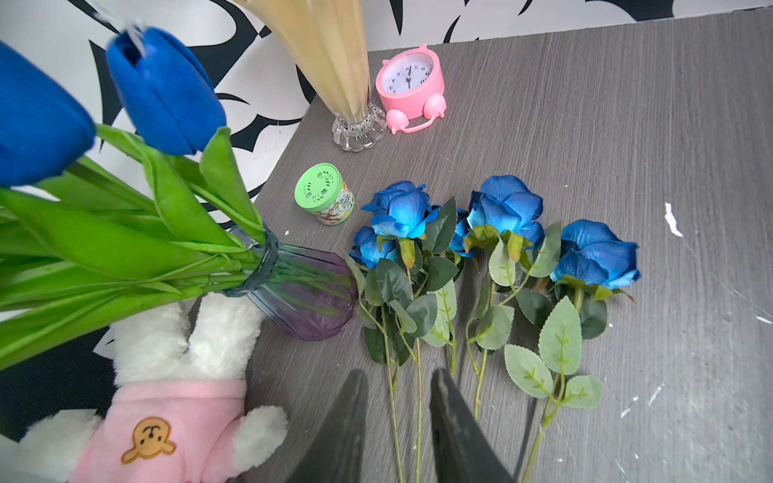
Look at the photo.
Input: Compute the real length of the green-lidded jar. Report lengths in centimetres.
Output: approximately 8.3 cm
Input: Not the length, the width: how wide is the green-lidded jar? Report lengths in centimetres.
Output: approximately 5.9 cm
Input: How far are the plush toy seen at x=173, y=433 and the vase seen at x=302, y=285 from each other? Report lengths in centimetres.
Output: approximately 17.5 cm
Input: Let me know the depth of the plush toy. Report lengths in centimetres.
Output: approximately 24.7 cm
